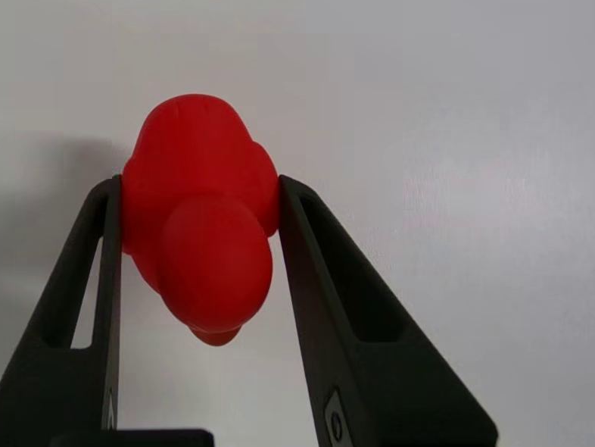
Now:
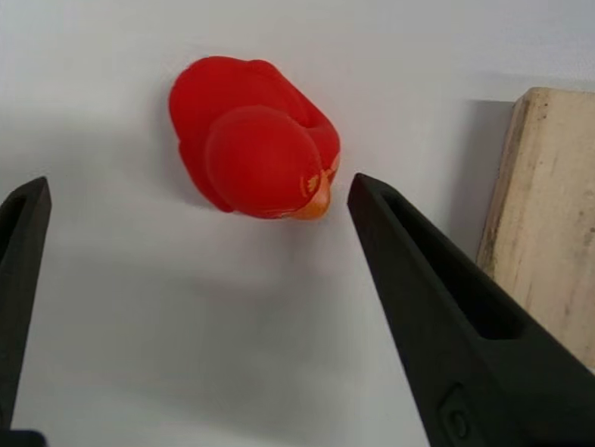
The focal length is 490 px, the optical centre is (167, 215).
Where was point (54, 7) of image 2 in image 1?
out of view
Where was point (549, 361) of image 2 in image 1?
on the gripper
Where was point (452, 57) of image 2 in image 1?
out of view
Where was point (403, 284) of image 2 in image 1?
on the gripper
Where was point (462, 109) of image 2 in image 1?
out of view
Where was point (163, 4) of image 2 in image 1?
out of view
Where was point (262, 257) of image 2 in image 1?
out of view
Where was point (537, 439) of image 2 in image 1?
on the gripper
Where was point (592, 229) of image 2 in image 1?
out of view
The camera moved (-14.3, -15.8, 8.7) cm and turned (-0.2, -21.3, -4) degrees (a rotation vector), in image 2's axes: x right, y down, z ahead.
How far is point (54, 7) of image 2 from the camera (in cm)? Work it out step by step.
Match in image 1: out of view, so can't triangulate
Depth ≈ 19.1 cm
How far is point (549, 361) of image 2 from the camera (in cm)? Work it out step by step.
Match in image 1: it moves with the camera, so can't triangulate
Depth ≈ 7.0 cm
